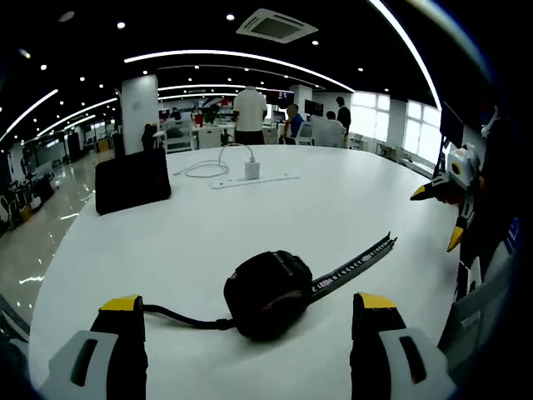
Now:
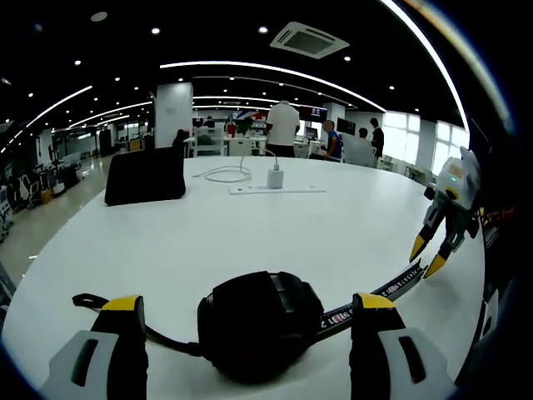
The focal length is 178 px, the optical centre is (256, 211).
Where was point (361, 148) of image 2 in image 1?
[331, 129]
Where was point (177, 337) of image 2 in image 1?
[205, 319]
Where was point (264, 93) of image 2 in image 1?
[229, 79]
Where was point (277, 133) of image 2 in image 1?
[245, 120]
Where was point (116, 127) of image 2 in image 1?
[83, 128]
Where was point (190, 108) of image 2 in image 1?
[156, 101]
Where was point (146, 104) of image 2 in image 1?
[111, 101]
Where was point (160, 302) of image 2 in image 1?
[181, 294]
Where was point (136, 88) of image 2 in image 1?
[101, 86]
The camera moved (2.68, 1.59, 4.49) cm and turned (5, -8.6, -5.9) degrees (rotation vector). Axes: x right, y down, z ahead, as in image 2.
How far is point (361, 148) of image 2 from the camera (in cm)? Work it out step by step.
In image 1: (331, 129)
Lens distortion: too large to triangulate
Estimated depth: about 141.6 cm
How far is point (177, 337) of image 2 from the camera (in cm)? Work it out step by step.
In image 1: (205, 319)
Lens distortion: too large to triangulate
Estimated depth: about 12.1 cm
